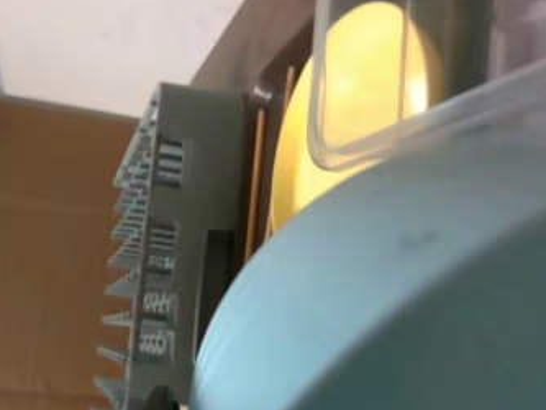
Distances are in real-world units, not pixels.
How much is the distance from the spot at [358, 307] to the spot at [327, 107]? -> They're about 13.3 centimetres apart.
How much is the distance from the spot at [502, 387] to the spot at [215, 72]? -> They're about 70.9 centimetres apart.
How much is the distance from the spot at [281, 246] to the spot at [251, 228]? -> They're about 43.7 centimetres apart.
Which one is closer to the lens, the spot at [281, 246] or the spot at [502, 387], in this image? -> It's the spot at [281, 246].
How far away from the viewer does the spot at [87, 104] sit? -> Roughly 108.0 centimetres from the viewpoint.
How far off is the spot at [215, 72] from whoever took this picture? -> It's 78.1 centimetres away.
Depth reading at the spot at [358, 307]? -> The depth is 6.5 centimetres.
